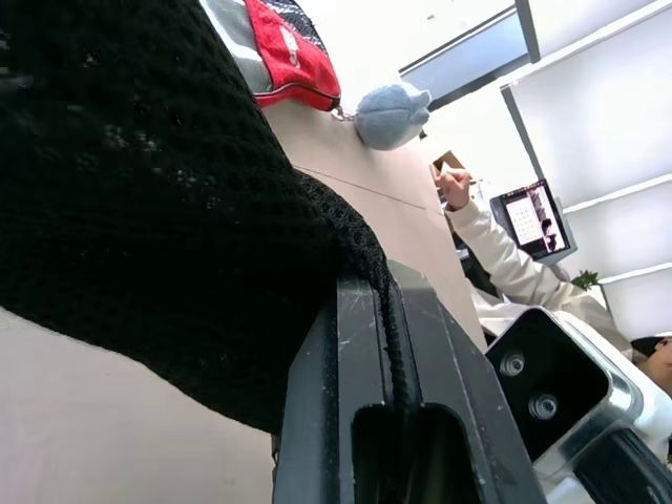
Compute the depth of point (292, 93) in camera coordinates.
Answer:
0.343 m or so.
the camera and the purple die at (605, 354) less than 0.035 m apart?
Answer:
I don't see the purple die anywhere in the frame.
